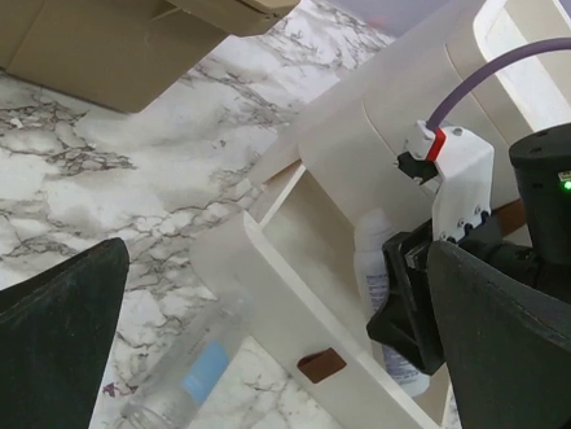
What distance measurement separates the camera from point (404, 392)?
41.8 centimetres

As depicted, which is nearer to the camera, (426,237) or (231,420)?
(426,237)

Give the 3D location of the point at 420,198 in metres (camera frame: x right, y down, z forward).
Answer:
(0.109, -0.013, 0.407)

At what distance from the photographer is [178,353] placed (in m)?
0.349

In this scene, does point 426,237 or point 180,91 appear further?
point 180,91

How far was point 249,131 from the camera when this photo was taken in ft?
1.726

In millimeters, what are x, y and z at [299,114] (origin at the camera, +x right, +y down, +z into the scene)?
(16, -111, 560)

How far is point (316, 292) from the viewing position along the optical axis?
494 millimetres

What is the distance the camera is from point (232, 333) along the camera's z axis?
14.83 inches

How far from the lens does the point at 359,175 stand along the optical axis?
420 mm

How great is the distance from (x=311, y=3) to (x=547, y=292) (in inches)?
22.76

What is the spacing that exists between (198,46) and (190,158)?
13.2 centimetres

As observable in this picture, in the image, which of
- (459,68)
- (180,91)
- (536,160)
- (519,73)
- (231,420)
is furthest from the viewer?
(180,91)

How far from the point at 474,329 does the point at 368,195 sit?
0.320 metres

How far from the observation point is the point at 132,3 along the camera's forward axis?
12.00 inches

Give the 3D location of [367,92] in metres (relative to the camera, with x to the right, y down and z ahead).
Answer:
(0.065, -0.097, 0.396)

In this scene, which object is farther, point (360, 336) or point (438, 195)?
point (360, 336)

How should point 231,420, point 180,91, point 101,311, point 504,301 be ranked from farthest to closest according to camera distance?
point 180,91 > point 231,420 > point 101,311 > point 504,301

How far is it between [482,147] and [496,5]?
0.417 feet

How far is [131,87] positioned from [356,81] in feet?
0.643

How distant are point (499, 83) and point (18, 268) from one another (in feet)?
1.102

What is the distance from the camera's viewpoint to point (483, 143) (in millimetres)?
319

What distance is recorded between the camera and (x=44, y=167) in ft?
1.195
